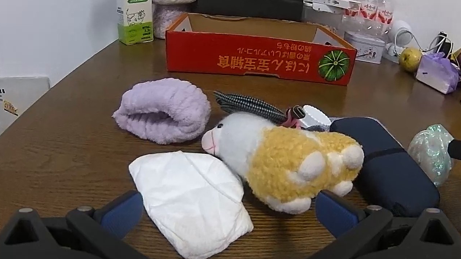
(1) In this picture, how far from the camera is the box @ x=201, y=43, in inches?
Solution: 16
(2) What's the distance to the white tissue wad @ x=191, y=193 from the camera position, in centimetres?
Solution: 20
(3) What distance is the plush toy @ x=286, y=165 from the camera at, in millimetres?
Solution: 173
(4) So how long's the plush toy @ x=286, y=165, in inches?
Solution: 5
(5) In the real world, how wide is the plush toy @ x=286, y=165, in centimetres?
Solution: 6
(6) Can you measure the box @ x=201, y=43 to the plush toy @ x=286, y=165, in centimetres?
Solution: 30
